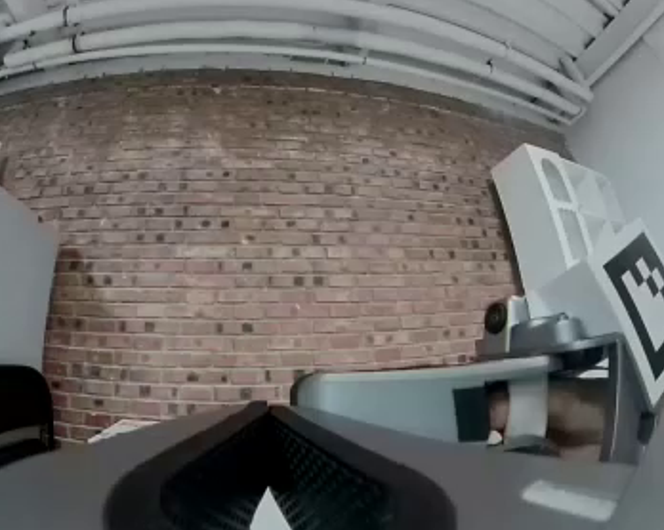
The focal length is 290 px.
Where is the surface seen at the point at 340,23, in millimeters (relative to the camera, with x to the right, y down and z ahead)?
(109, -1343, 1360)

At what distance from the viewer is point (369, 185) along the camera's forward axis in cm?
137.6

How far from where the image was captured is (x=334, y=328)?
1117 millimetres

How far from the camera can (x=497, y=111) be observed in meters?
1.99

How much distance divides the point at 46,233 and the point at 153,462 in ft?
3.92

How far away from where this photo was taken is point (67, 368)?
0.75 metres

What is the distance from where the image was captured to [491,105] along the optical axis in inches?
77.70

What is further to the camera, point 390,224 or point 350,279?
point 390,224

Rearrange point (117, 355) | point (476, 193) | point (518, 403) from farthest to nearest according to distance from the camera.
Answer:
point (476, 193) > point (117, 355) > point (518, 403)

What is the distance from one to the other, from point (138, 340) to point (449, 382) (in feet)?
3.60

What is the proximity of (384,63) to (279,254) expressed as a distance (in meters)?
1.33

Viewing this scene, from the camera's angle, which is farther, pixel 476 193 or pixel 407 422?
pixel 476 193

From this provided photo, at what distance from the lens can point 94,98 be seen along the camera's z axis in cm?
110.4

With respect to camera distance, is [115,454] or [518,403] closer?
[115,454]

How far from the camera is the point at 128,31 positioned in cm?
97.2

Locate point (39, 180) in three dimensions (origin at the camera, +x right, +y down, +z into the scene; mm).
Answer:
(-1352, -420, 896)

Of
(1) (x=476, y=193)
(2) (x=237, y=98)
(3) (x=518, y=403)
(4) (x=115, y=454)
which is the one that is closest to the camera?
(4) (x=115, y=454)

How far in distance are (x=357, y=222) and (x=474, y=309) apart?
27.09 inches

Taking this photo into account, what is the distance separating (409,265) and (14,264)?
1503 mm

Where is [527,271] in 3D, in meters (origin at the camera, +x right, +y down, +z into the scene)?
(0.985, 0.032, 1.375)

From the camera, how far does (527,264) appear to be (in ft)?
4.52

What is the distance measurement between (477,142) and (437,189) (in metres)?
0.62

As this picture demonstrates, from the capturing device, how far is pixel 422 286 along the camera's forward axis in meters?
1.29
